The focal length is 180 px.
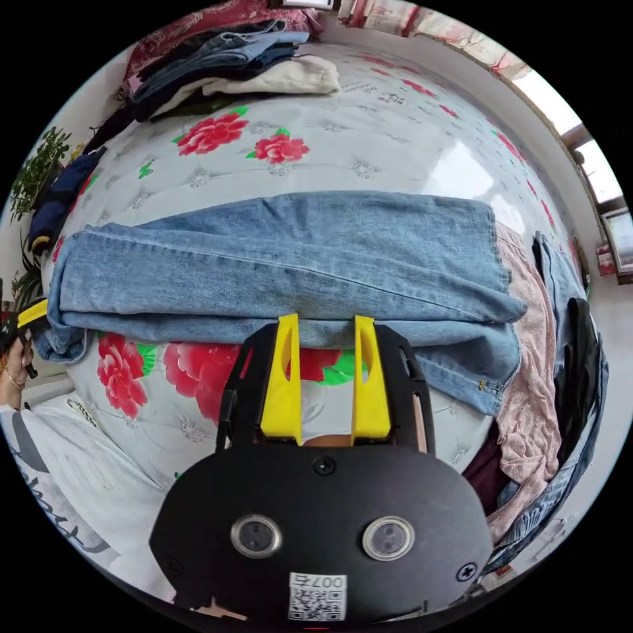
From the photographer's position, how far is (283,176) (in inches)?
7.50

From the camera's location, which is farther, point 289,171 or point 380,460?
point 289,171

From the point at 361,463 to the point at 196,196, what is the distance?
11.93 inches

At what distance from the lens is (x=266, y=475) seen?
0.041m

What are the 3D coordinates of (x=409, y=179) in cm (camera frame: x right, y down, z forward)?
(13.9, -20.8, 20.2)

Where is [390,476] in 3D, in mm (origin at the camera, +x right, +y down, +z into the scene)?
(22, 44, 39)

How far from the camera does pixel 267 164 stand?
190mm

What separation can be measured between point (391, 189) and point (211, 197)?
23.7cm

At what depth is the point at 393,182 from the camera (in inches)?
7.85

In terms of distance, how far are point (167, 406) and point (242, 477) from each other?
0.194 metres

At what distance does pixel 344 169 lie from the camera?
0.643 feet

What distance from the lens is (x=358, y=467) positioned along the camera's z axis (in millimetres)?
43

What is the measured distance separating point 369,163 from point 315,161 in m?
0.077

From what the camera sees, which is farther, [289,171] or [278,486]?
[289,171]

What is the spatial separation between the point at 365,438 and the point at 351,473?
0.018m

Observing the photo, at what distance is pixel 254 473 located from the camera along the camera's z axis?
0.042 meters

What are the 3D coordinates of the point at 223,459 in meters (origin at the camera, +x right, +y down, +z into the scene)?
(-0.029, 0.043, 0.044)

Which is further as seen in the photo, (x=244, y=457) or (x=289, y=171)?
(x=289, y=171)

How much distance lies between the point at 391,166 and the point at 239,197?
0.719 feet

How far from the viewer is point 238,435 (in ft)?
0.187

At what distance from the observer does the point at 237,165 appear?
7.40 inches
